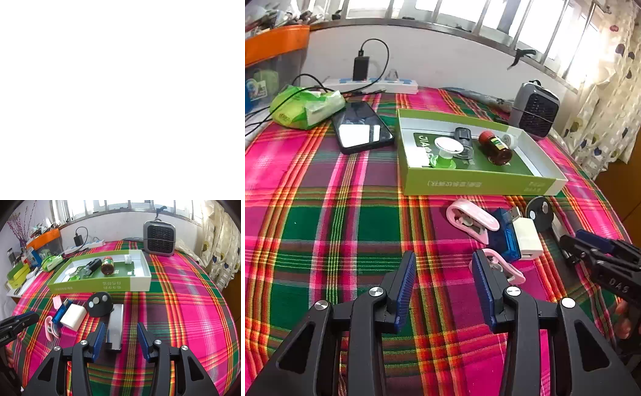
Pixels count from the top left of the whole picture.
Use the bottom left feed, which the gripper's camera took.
> Which of the two, the white charger @ <74, 317> or the black cylinder @ <94, 265>, is further from the camera?
The black cylinder is farther.
> Give the depth of the dark flat bar @ <115, 328> relative to the camera. Use cm.
Approximately 12.6 centimeters.
> Need the farther of the grey heater @ <159, 238> and the black round holder @ <100, 304> from the camera.
The grey heater lies farther out.
